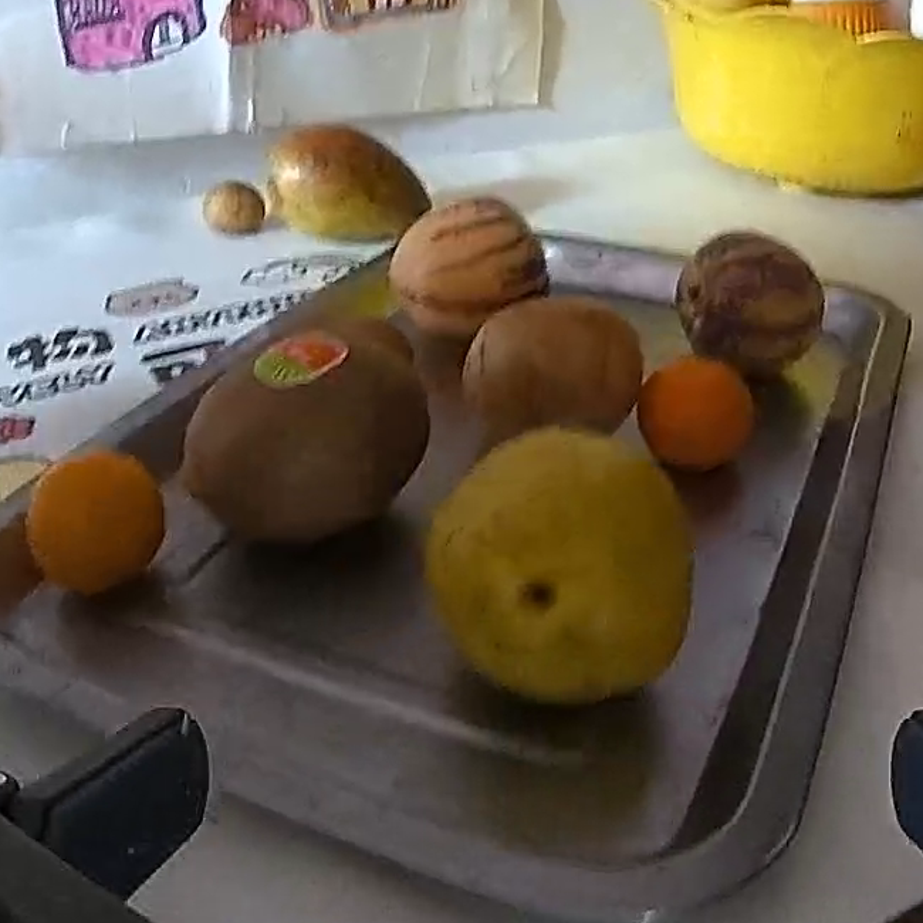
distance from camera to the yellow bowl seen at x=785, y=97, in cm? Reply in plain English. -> The yellow bowl seen at x=785, y=97 sits 49.4 centimeters from the camera.
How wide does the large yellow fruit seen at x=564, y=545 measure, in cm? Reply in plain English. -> The span of the large yellow fruit seen at x=564, y=545 from edge to edge is 5.1 centimeters.
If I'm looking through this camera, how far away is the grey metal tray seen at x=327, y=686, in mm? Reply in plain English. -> Relative to the camera, the grey metal tray seen at x=327, y=686 sits at a depth of 221 millimeters.
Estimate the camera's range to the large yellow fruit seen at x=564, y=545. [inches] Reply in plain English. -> The range from the camera to the large yellow fruit seen at x=564, y=545 is 7.4 inches.
